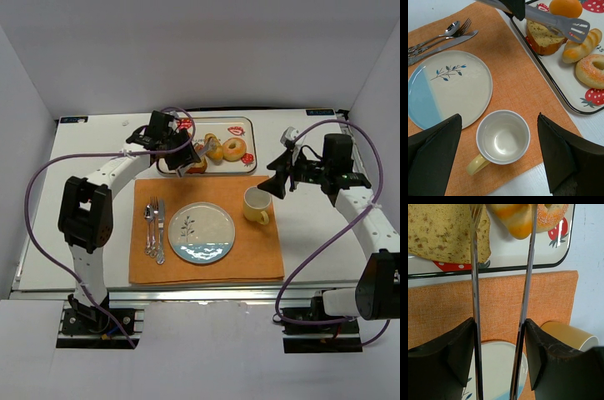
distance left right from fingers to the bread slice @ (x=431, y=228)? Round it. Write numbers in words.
Eight centimetres left

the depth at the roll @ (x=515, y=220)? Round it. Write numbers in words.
Twenty-one centimetres

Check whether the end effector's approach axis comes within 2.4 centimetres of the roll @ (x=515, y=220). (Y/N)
N

